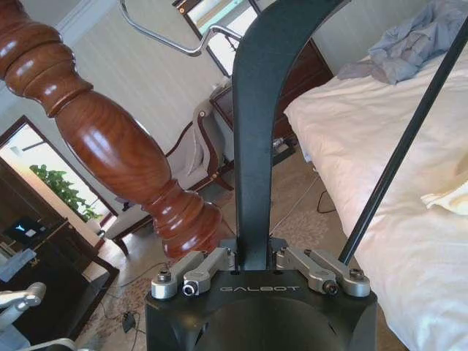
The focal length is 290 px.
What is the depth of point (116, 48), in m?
3.286
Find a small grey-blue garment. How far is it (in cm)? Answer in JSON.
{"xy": [425, 36], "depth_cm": 89.3}
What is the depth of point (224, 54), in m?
3.217
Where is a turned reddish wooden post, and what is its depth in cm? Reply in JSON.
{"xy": [121, 155], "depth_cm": 29.7}
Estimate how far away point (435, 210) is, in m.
0.420
